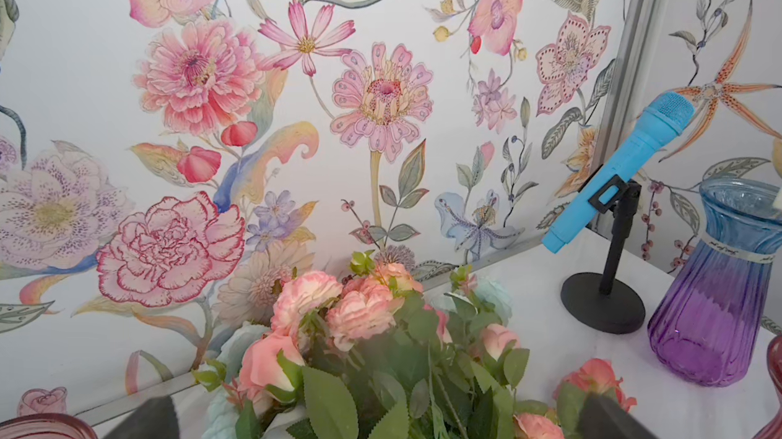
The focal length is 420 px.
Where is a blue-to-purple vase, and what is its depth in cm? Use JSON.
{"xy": [717, 301], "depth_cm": 47.0}
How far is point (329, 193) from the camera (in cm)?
54.5
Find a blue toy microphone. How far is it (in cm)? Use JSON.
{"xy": [620, 172], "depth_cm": 51.7}
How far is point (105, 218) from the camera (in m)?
0.426
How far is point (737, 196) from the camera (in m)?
0.470
